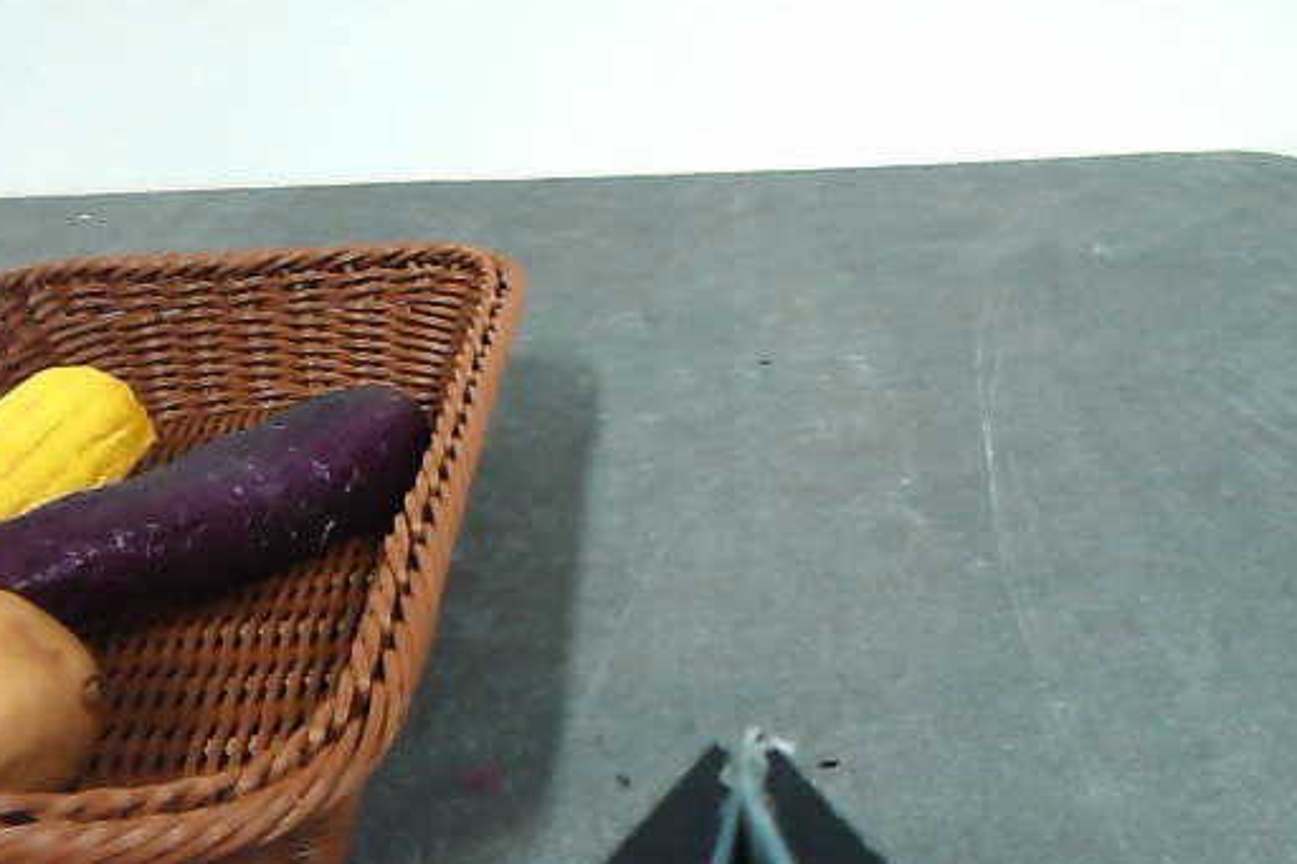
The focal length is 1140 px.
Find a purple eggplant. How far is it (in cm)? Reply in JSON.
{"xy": [259, 500], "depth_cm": 31.8}
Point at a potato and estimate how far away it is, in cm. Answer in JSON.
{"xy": [11, 723], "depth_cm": 23.4}
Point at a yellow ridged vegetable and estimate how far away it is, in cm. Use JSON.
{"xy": [67, 432], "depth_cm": 34.3}
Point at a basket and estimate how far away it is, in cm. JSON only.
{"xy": [254, 703], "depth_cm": 30.4}
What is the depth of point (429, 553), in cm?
26.7
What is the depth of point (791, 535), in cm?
38.6
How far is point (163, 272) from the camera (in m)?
0.410
